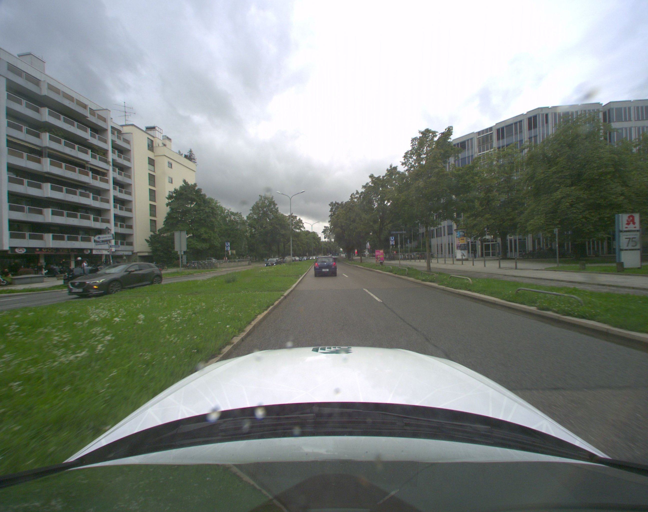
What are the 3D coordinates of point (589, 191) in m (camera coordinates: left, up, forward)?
(-20.41, 4.90, 18.98)

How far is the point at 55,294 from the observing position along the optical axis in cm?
1342

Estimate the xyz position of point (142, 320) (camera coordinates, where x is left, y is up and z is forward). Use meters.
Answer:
(3.64, -1.26, 4.73)

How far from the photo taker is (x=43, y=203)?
2818 cm

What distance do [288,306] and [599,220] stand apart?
85.1 ft

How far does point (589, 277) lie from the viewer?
10223mm

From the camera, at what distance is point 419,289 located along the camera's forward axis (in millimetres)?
10519

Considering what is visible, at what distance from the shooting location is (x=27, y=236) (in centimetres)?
2575

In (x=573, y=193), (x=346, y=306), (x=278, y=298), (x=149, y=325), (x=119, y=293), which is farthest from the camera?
(x=573, y=193)

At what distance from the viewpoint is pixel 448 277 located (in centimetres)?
1282

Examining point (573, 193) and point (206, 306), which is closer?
point (206, 306)

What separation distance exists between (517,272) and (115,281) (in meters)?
21.3

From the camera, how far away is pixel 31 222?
26917 millimetres

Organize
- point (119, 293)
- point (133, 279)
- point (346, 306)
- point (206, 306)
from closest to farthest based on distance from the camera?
point (206, 306) → point (346, 306) → point (119, 293) → point (133, 279)

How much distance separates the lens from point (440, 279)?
39.9 ft

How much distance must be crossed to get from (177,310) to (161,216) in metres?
49.2

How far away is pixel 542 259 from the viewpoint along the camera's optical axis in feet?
85.7

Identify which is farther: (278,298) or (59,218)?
(59,218)

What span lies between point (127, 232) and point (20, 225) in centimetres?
1359

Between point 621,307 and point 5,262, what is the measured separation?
163 ft

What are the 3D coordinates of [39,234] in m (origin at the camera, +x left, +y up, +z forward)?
(33.44, 2.34, 28.08)

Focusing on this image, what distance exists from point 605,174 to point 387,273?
1828 centimetres

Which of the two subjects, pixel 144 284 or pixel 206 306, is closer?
pixel 206 306
